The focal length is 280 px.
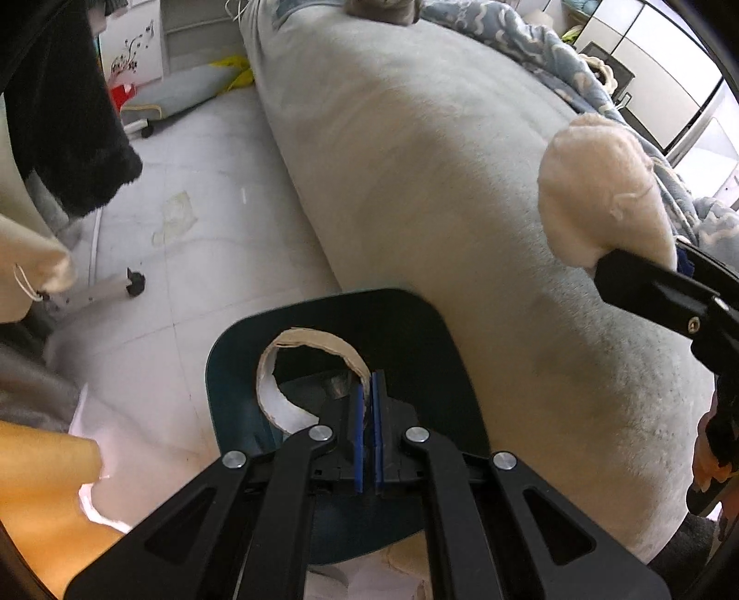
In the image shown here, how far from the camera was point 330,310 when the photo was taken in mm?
254

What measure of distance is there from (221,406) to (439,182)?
0.847 feet

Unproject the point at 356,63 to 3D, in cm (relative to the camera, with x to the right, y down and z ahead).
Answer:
(-1.3, -31.3, 26.7)

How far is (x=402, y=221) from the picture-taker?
26.5 centimetres

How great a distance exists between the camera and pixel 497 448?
8.36 inches

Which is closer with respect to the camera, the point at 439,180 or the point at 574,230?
the point at 574,230

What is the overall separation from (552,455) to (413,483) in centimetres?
17.2

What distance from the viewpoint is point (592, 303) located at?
0.14 m

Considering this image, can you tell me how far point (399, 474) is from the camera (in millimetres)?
67

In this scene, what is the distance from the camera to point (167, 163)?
0.59 m

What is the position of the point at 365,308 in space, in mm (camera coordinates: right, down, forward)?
(-2, 3, 271)

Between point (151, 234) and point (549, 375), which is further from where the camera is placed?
point (151, 234)

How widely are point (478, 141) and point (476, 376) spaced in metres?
0.20

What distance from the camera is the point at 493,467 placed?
2.43 inches

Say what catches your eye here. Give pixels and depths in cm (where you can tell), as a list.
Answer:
- bed [439, 160]: 21.1 cm
- dark bin [429, 341]: 27.7 cm
- torn cardboard ring [315, 355]

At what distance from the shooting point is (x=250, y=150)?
26.40 inches

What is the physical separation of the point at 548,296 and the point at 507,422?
11.0 centimetres

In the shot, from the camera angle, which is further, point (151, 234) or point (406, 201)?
point (151, 234)
